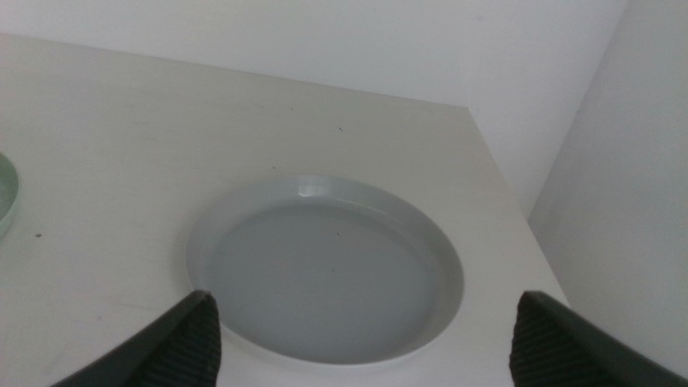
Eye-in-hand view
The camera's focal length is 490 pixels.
[request] Test item: indicate whether the mint green bowl seen at <5, 194> is located left or right of the gripper. Reply in plain English.
[reply] Looks like left.
